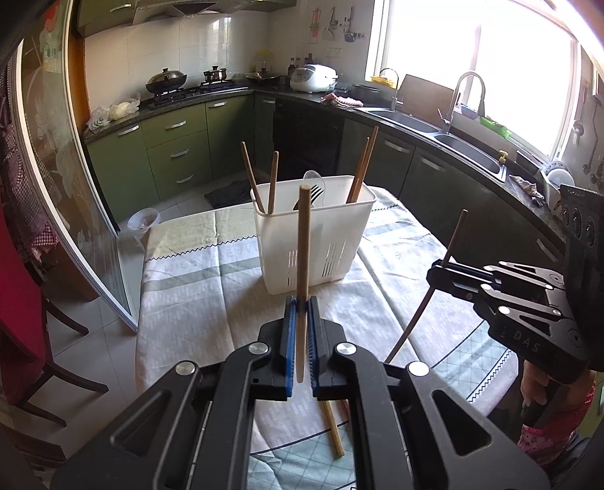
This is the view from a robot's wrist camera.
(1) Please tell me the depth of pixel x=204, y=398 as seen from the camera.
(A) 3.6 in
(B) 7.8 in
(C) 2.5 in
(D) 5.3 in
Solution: C
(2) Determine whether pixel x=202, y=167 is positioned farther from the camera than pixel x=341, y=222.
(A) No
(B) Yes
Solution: B
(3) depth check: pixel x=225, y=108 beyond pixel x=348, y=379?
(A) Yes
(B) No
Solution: A
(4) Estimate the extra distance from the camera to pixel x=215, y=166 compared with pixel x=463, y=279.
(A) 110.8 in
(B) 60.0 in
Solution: B
